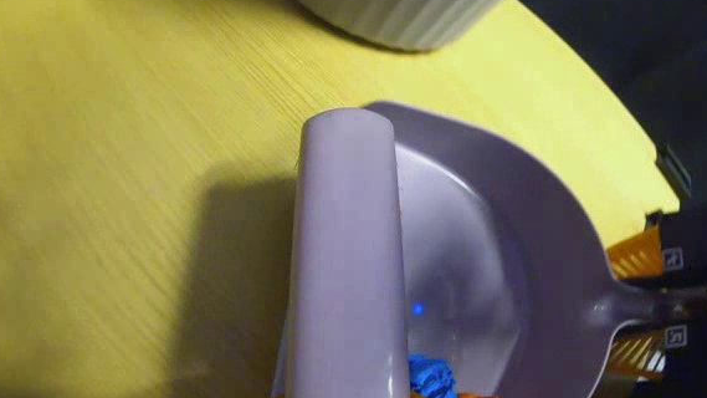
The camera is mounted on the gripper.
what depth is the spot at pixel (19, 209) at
about 0.16 metres
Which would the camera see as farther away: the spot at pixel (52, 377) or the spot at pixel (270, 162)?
the spot at pixel (270, 162)
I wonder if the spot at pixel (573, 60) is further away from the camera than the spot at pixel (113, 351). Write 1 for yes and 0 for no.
1
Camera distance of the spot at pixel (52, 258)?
about 0.16 metres
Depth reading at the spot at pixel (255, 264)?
about 0.20 metres
